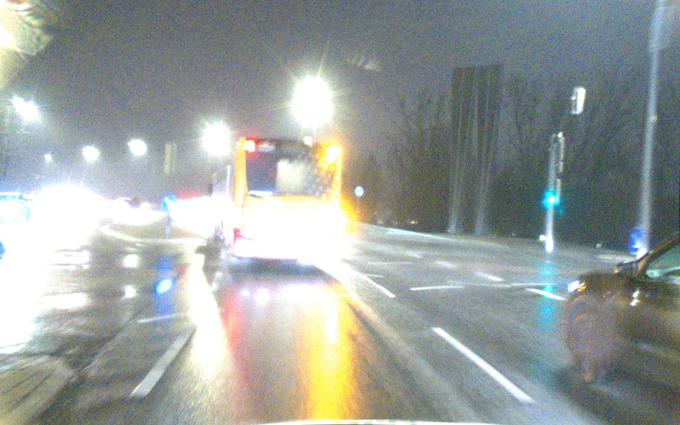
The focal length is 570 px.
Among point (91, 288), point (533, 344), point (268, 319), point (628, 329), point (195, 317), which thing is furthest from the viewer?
point (268, 319)

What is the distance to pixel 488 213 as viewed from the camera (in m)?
41.5

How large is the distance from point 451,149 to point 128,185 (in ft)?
89.0

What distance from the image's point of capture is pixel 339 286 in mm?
13103

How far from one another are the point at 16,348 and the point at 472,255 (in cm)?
1790

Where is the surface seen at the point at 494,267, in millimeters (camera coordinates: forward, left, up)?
(17227, -4492, -1686)

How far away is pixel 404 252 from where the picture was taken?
21321 millimetres

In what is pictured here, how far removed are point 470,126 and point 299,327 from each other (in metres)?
32.6

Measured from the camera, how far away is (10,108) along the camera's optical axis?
37.8 meters

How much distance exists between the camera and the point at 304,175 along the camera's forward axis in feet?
42.4

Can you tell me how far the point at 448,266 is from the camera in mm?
16781

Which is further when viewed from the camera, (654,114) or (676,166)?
(676,166)

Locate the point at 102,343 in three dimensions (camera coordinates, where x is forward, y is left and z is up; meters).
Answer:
(6.38, 2.71, -1.42)

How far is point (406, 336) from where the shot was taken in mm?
7177

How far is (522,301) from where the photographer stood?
10.4 metres

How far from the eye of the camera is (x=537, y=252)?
27421 mm

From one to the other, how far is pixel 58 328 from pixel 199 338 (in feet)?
5.73

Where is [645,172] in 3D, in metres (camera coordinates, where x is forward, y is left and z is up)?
(13.24, -6.93, 0.81)

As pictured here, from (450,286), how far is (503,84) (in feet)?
107

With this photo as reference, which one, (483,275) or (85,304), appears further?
(483,275)

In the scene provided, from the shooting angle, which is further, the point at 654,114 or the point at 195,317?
the point at 654,114

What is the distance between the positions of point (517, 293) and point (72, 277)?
8803 millimetres

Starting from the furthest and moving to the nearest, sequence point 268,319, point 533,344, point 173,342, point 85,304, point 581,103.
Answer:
point 581,103
point 268,319
point 85,304
point 533,344
point 173,342
